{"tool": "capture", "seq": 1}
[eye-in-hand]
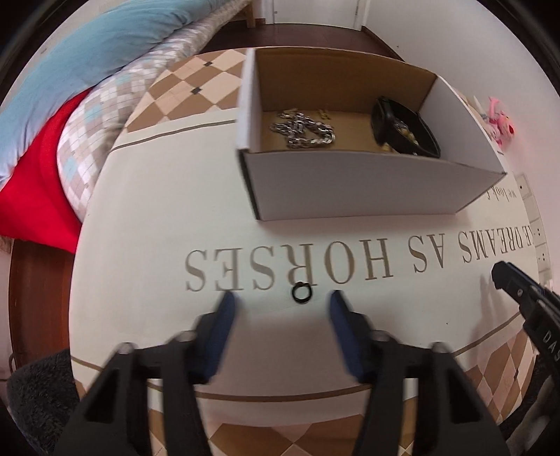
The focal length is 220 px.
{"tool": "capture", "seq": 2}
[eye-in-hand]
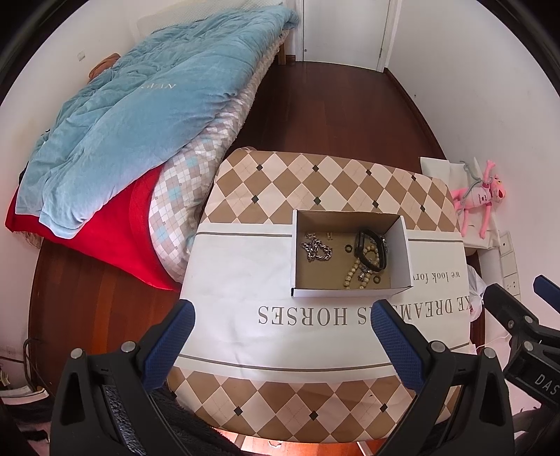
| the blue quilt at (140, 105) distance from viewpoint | 0.329 m |
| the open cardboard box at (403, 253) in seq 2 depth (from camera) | 0.303 m |
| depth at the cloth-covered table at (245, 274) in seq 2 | 0.359 m |
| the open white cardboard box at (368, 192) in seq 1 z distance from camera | 0.114 m |
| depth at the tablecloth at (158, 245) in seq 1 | 0.143 m |
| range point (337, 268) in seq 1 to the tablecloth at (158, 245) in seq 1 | 0.131 m |
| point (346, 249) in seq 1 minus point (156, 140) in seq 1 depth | -0.037 m |
